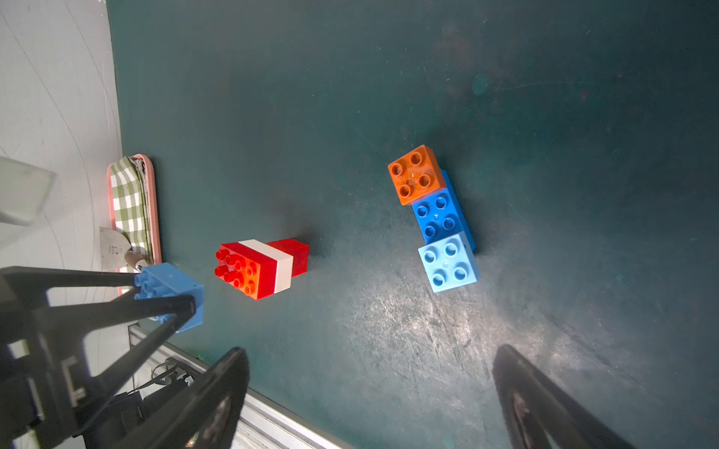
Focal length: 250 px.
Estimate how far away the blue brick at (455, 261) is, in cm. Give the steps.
True size ≈ 3.3 cm
Edges: (426, 272), (472, 255)
Size in the image = √((472 - 426)² + (272 - 255)²) = 49 px
Depth = focal length · true size / size in the image = 250 · 3.3 / 49 = 16.8 cm
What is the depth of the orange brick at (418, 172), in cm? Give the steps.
True size ≈ 3.4 cm
Edges: (393, 183), (438, 165)
Size in the image = √((438 - 393)² + (183 - 165)²) = 48 px
Depth = focal length · true size / size in the image = 250 · 3.4 / 48 = 17.7 cm
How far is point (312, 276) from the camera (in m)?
0.295
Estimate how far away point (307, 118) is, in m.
0.286
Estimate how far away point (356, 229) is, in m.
0.261
